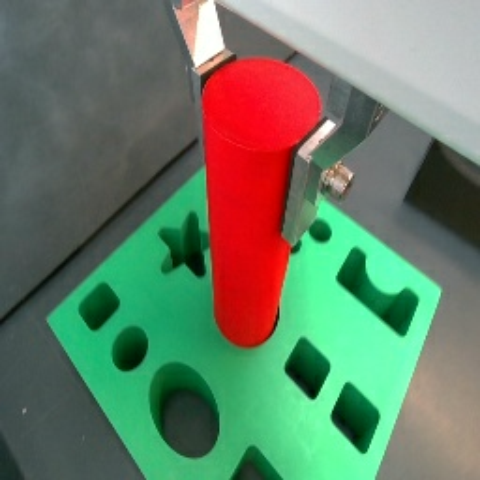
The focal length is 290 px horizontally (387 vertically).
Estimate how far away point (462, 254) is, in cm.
32.5
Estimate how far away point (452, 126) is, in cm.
6.3
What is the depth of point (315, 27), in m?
0.07
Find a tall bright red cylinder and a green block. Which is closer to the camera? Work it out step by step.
Tall bright red cylinder: pixel (257, 113), depth ≈ 11.7 cm
Green block: pixel (323, 396), depth ≈ 20.5 cm
Comparison: 11.7 < 20.5
Closer to the camera: tall bright red cylinder
